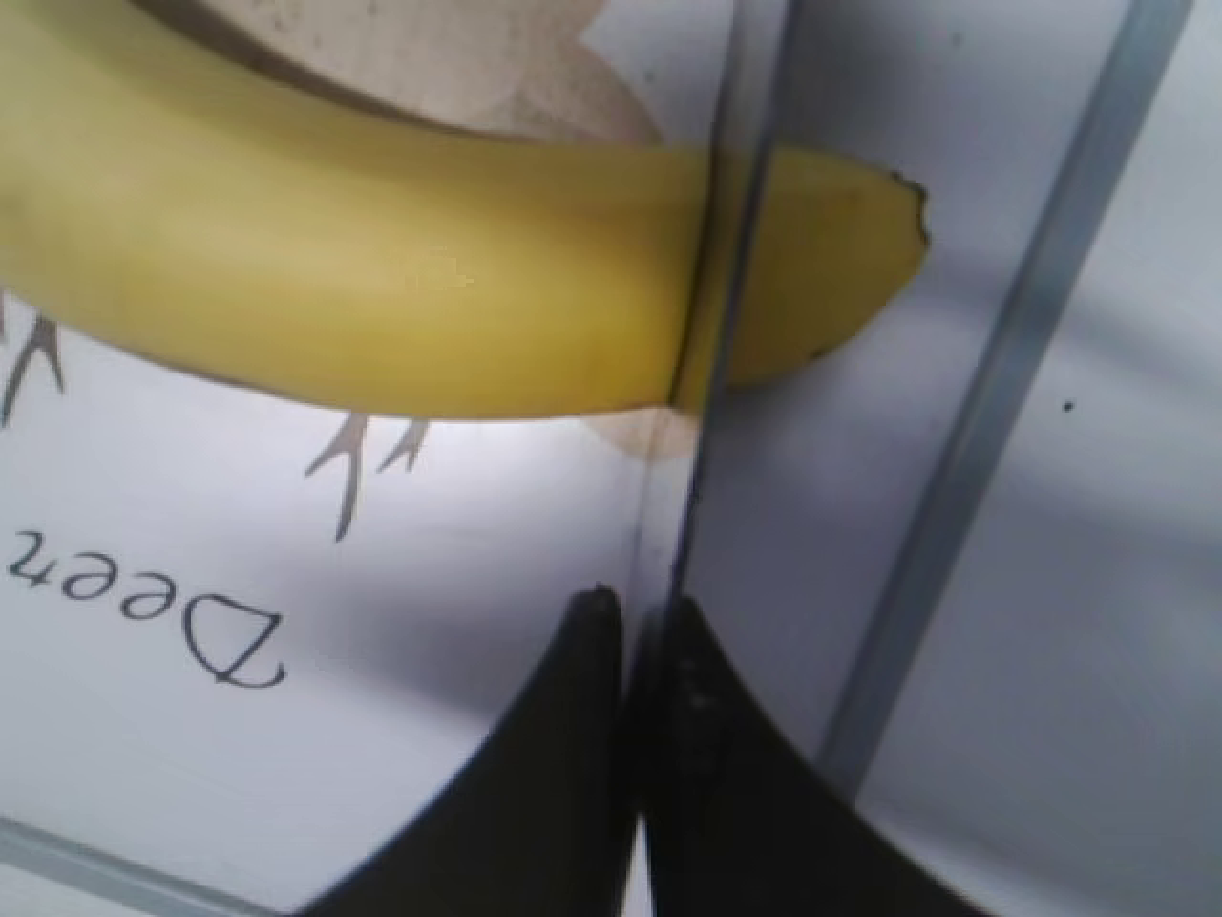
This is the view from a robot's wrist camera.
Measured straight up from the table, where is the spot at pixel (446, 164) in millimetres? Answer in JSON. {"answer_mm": 24}
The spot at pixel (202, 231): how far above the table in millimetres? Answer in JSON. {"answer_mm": 29}
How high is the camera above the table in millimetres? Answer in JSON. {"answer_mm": 138}
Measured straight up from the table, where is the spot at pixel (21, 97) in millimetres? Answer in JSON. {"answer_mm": 27}
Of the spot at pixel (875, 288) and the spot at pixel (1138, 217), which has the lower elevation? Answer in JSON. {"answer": "spot at pixel (1138, 217)"}
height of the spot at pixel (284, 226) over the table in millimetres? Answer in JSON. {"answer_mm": 29}
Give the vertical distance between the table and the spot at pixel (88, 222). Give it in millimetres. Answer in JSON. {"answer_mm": 28}
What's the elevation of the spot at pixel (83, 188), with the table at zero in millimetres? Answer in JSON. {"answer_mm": 28}
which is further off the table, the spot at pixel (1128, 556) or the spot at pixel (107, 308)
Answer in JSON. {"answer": "spot at pixel (107, 308)"}
